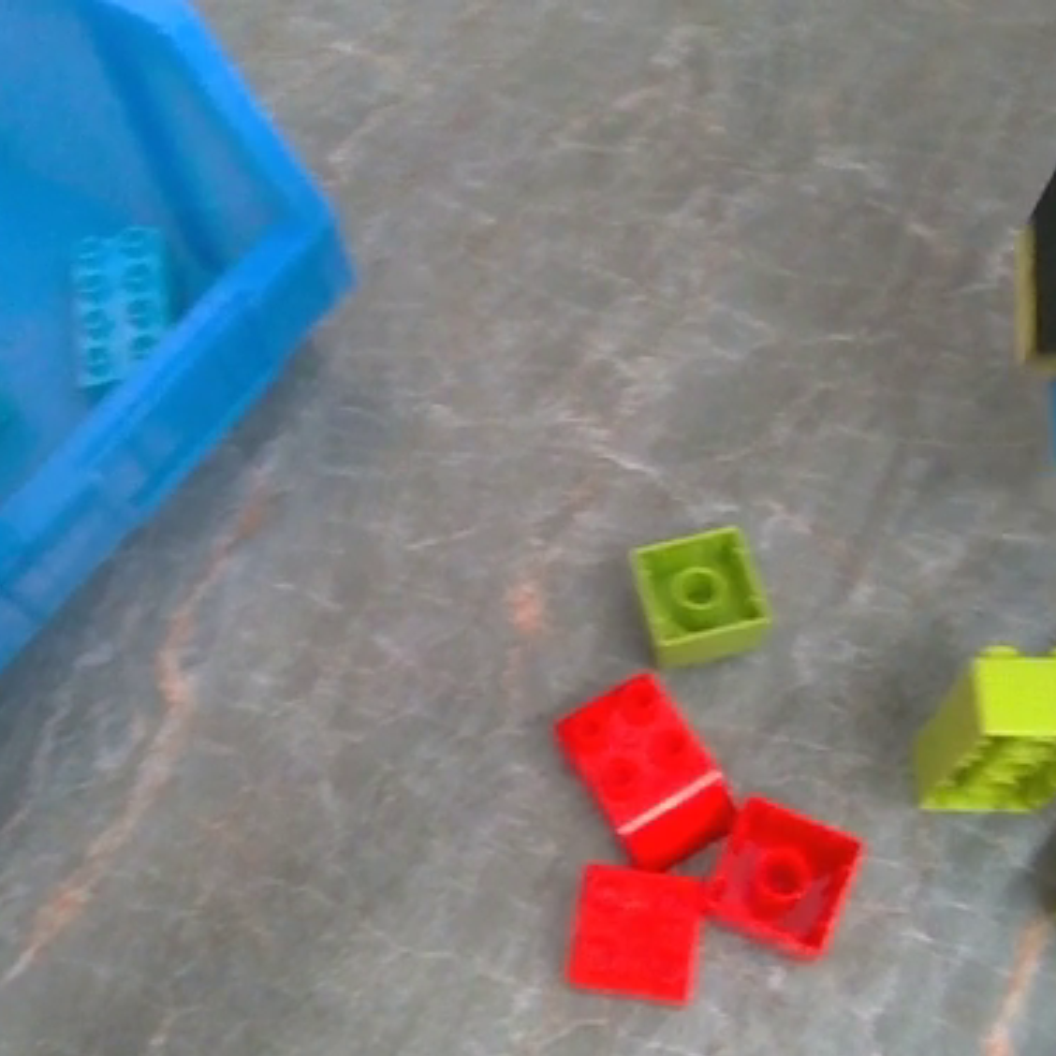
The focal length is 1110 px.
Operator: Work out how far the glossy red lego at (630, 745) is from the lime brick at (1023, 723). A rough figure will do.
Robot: Close to 4 in.
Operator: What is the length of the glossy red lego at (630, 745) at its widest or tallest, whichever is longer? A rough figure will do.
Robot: 2 in or so.
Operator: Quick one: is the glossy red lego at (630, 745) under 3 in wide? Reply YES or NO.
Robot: YES.
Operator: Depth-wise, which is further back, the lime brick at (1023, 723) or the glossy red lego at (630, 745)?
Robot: It would be the glossy red lego.
